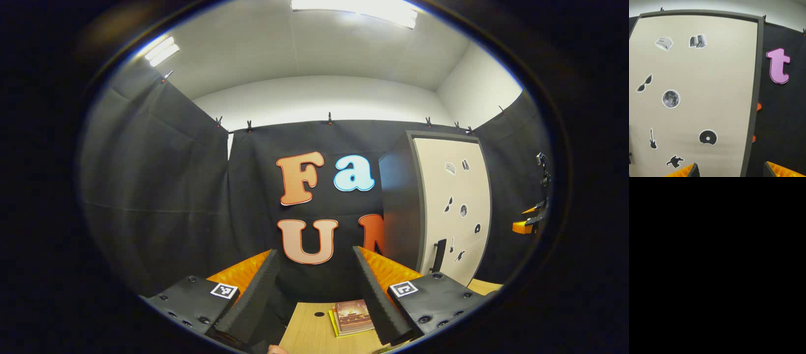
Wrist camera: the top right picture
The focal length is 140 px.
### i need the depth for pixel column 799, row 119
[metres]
0.854 m

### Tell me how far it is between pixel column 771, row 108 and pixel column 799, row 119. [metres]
0.269 m

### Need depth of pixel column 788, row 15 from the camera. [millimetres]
1542 mm

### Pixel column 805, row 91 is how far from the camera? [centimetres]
88.9 cm

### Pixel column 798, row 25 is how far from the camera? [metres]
1.539 m

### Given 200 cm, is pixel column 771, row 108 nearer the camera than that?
Yes

